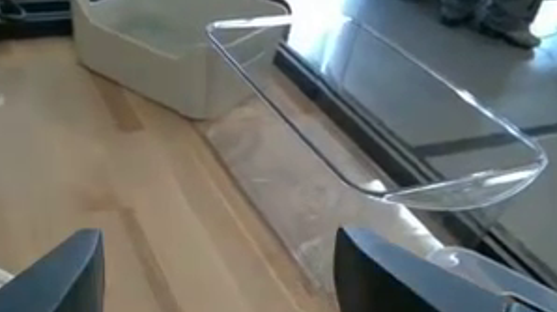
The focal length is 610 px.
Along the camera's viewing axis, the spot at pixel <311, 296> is 0.416 metres out.
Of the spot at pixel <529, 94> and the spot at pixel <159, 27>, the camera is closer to the spot at pixel <159, 27>.
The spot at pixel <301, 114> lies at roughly 0.605 metres from the camera.
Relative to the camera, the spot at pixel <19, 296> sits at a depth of 0.074 metres.
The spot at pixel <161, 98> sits 0.563 metres from the camera.
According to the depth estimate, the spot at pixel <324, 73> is 0.622 metres from the camera.
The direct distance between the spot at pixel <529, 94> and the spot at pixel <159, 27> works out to 2.393 metres.
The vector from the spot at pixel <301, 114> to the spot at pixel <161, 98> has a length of 0.138 metres.
